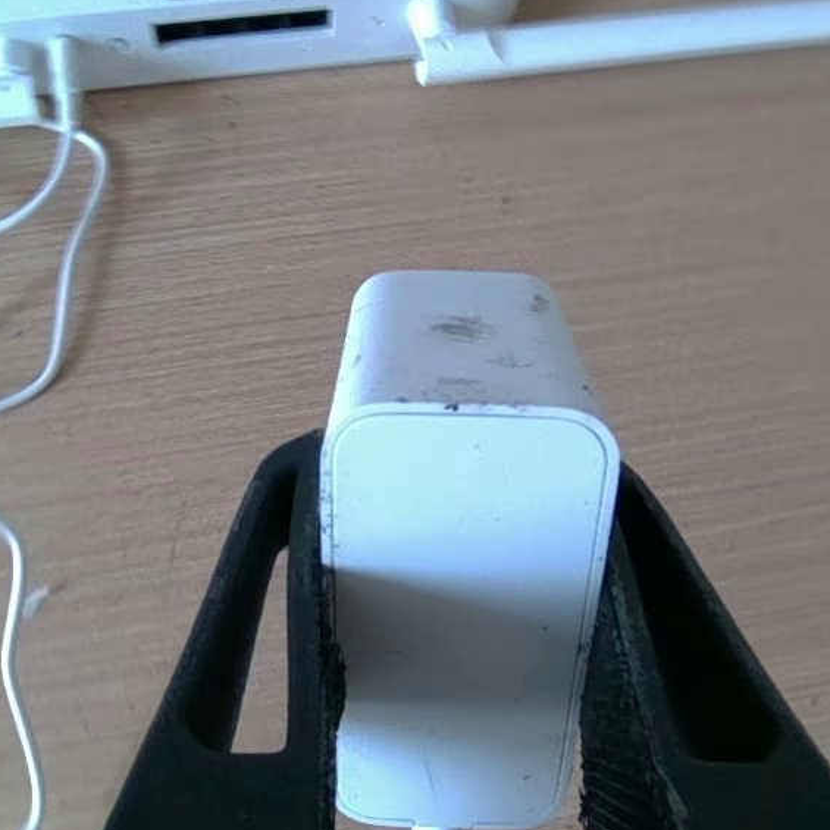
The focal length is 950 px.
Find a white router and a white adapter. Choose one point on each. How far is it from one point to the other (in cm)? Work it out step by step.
White router: pixel (175, 25), depth ≈ 29.9 cm
White adapter: pixel (469, 444), depth ≈ 9.6 cm
Offset across the image ≈ 16.2 cm
Depth offset = 29.9 − 9.6 = 20.3 cm
Total distance = √(offset across the image² + depth offset²) = √(16.2² + 20.3²) = 26.0 cm
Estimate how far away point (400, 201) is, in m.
0.307
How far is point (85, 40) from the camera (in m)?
0.293
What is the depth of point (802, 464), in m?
0.292
